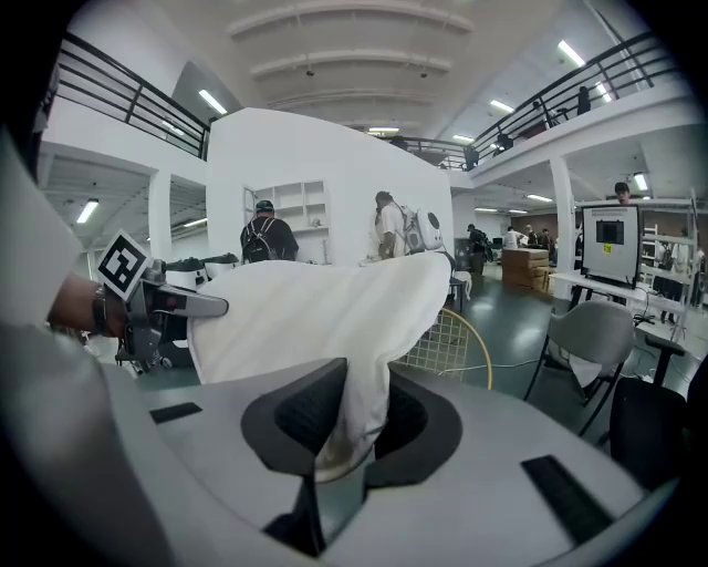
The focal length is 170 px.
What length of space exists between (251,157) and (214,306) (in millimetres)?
2983

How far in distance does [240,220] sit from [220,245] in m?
0.557

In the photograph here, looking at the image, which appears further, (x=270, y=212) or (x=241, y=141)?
(x=241, y=141)

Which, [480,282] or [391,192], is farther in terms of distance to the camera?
[480,282]

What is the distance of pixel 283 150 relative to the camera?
200.4cm

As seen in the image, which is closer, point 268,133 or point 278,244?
point 278,244

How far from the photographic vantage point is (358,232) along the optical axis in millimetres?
2302

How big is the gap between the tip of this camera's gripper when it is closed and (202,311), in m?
0.216

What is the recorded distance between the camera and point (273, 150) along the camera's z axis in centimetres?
199.4

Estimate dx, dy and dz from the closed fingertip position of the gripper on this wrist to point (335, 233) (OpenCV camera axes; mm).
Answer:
(-281, -701, 2179)

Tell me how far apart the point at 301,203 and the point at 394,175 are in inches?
54.34

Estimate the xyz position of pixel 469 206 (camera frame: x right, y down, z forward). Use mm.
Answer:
(3674, -2370, 4604)

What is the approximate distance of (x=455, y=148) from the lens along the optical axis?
11.378 feet

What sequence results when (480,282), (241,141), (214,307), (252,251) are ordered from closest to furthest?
(214,307), (252,251), (241,141), (480,282)

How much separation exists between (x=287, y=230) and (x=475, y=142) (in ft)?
17.033

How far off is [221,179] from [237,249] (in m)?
1.214

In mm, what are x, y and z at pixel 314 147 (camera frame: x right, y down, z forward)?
(-601, -1901, 2026)

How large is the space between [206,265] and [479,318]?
353.9cm

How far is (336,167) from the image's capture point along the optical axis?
2.105 meters

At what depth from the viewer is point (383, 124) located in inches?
198.11

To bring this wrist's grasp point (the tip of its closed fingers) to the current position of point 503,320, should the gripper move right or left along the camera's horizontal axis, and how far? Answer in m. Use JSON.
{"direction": "right", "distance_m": 1.804}

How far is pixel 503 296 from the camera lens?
2.338m

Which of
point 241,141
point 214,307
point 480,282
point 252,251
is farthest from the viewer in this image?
point 480,282

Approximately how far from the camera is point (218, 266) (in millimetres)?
1798

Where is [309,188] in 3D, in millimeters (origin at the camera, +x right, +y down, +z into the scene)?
(-647, -1243, 2095)

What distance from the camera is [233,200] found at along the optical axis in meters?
2.127
